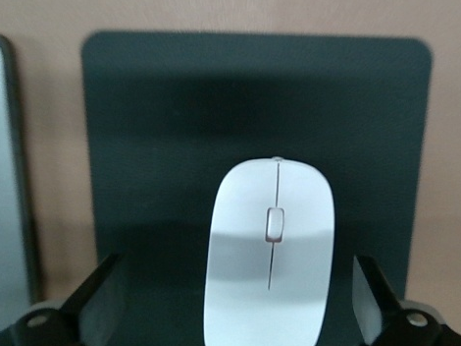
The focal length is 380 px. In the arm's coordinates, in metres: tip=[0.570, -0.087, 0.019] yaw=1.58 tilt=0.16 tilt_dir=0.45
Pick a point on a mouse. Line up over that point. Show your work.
Mouse: at (270, 252)
Spot straight below the gripper: (241, 245)
Error right in the image ≈ 0.013 m
Error up in the image ≈ -0.004 m
Image right, in the arm's axes = (cos(yaw), sin(yaw)) = (cos(1.58), sin(1.58)) = (-0.009, 1.000)
Image up, in the arm's axes = (-sin(yaw), cos(yaw)) = (-1.000, -0.009)
Move = error right × image right + error up × image up = 0.013 × (-0.009, 1.000) + (-0.004) × (-1.000, -0.009) = (0.004, 0.013) m
Target = tip + move = (0.570, -0.087) + (0.004, 0.013) = (0.574, -0.074) m
Length of the move = √(0.004² + 0.013²) = 0.014 m
Lined up before the move (within 0.02 m)? 0.014 < 0.02, so yes
